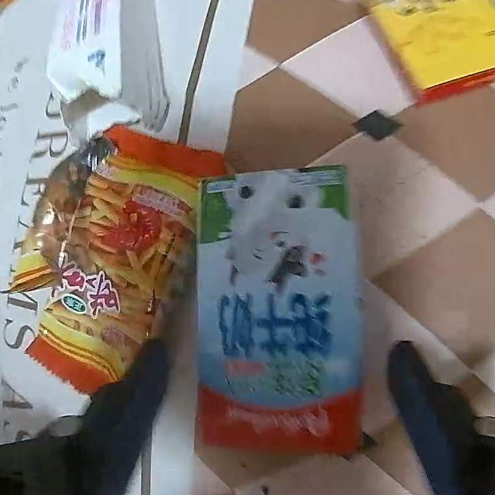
(1) If the camera pans right, does the yellow box at [430, 10] leave the frame later or earlier than whatever is at the centre right now?
Solution: later
(2) Is the torn white packet at [104, 30] lost if only the right half of the frame is kept?
Solution: yes
(3) Which image direction, right or left, takes a centred tool toward the torn white packet at [104, 30]?
Solution: left
(4) Someone facing the camera is told to glance toward the yellow box at [430, 10]. With 12 o'clock straight ahead, should they glance nearer 9 o'clock or 3 o'clock?
Solution: 9 o'clock
